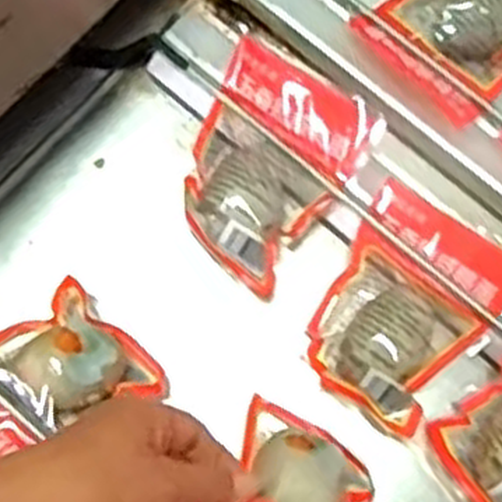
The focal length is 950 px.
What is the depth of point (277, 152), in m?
0.499
